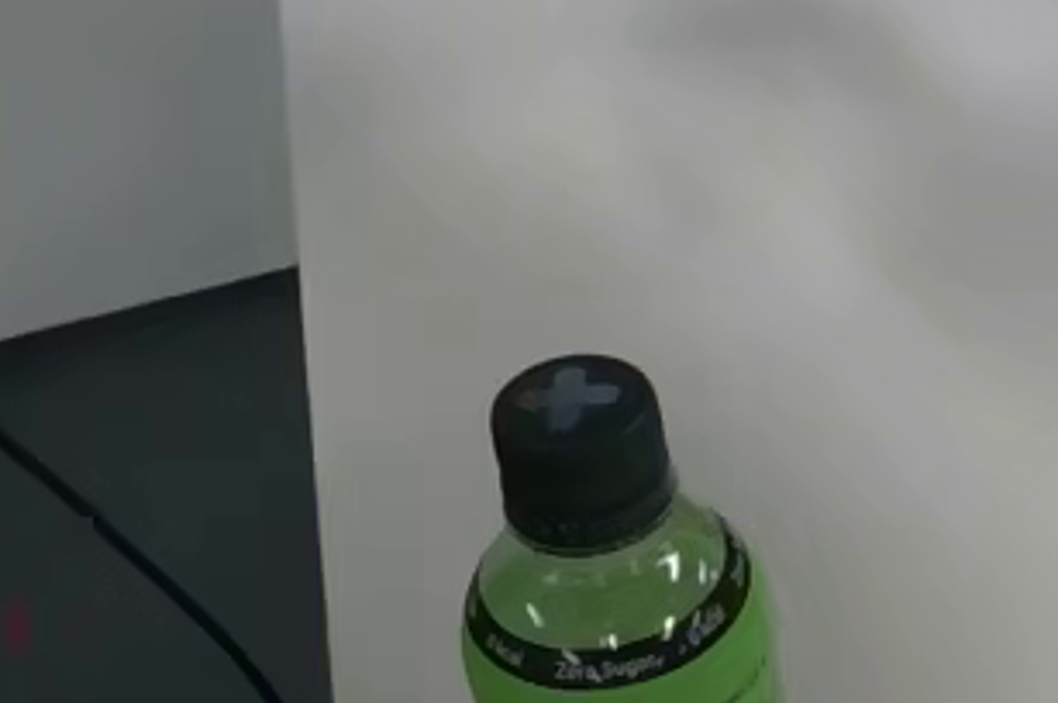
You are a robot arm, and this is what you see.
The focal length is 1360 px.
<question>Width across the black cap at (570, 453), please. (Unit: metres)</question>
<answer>0.028 metres or so.</answer>
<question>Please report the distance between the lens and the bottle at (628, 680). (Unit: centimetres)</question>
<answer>Depth: 24.7 centimetres.</answer>
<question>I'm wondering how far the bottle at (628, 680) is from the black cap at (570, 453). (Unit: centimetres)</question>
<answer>roughly 4.6 centimetres</answer>
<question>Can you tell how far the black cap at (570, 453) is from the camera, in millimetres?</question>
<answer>The camera is 227 millimetres from the black cap at (570, 453).</answer>
